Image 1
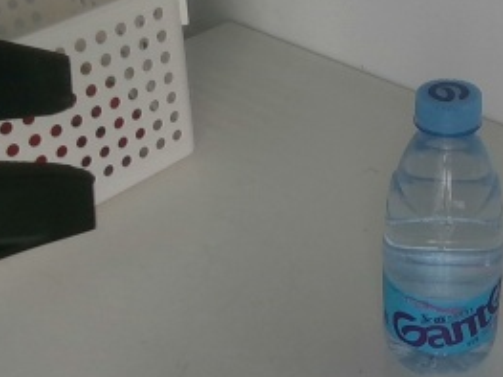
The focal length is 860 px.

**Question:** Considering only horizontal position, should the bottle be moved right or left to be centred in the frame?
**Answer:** left

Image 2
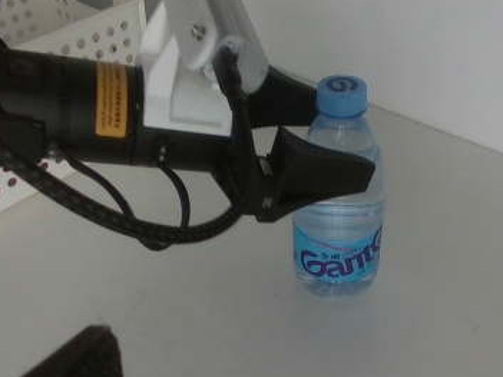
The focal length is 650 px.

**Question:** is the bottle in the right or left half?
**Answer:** right

